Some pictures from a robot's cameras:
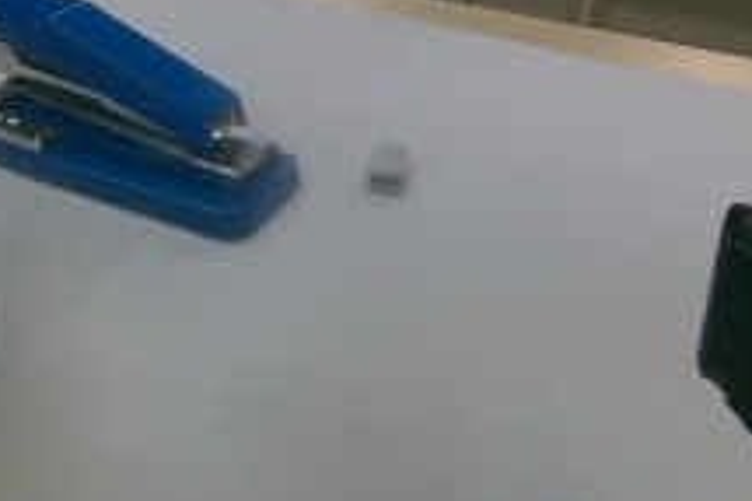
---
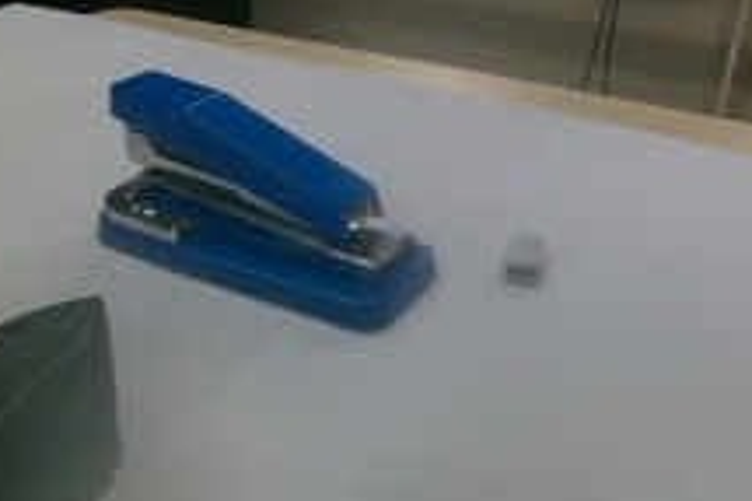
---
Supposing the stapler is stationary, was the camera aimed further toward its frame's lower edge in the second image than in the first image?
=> no
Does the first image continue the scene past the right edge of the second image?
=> yes
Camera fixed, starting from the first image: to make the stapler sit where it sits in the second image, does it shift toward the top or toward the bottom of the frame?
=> toward the bottom
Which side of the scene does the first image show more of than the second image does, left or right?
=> right
